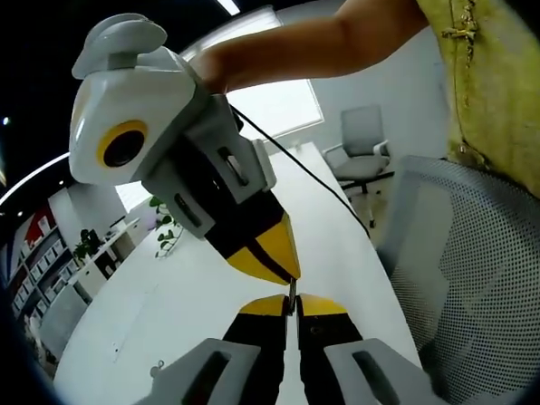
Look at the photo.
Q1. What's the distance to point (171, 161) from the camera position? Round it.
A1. It's 11 centimetres away.

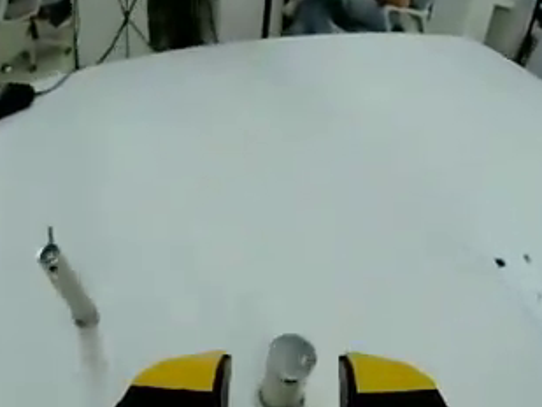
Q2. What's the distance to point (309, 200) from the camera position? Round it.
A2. It's 29 centimetres away.

